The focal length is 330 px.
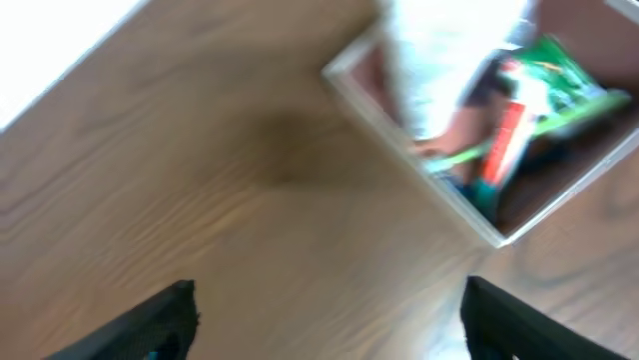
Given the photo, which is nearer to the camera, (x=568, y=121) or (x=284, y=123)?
(x=568, y=121)

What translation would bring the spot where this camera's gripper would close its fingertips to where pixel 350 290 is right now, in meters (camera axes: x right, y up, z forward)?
(0.030, -0.076, 0.231)

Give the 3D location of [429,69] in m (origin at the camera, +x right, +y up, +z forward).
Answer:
(0.073, 0.075, 0.219)

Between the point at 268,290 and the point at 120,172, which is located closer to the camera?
the point at 268,290

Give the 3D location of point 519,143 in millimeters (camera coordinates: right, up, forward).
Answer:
(171, 32, 279)

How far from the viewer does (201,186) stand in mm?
385

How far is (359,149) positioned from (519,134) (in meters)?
0.149

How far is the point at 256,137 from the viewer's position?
15.05 inches

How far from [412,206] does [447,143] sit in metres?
0.074

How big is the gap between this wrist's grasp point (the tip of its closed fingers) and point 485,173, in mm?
244

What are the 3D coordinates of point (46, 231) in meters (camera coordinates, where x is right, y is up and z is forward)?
(-0.363, -0.067, 0.422)

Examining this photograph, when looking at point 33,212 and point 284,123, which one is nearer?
point 284,123

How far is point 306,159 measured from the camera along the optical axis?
363 mm

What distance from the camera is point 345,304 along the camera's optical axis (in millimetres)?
324

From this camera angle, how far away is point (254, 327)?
13.35 inches

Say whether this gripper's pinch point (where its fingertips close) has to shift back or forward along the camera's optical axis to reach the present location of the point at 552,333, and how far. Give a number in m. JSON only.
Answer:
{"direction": "back", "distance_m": 0.034}

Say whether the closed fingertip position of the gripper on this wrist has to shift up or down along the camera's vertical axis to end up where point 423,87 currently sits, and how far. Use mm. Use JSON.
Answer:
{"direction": "up", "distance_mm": 102}

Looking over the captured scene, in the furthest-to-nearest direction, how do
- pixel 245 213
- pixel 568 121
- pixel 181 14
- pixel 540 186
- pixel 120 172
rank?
1. pixel 181 14
2. pixel 120 172
3. pixel 245 213
4. pixel 540 186
5. pixel 568 121

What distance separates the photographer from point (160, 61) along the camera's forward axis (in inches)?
17.19

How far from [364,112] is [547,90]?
17.2 cm

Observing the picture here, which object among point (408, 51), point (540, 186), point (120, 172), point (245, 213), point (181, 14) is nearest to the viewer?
point (408, 51)

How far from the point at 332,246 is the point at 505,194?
176mm

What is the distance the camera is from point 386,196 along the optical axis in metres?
0.336

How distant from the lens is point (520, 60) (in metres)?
0.305

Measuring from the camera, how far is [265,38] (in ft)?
1.336

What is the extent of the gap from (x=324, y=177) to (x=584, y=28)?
26.8 centimetres

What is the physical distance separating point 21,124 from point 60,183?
0.129 meters
